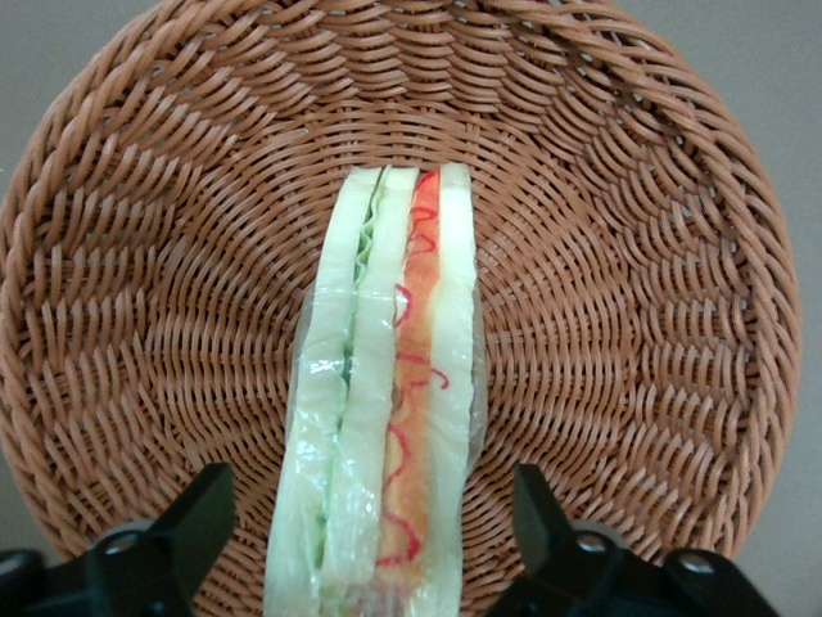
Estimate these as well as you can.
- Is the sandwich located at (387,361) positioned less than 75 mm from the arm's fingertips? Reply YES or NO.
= YES
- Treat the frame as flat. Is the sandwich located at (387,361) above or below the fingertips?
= above
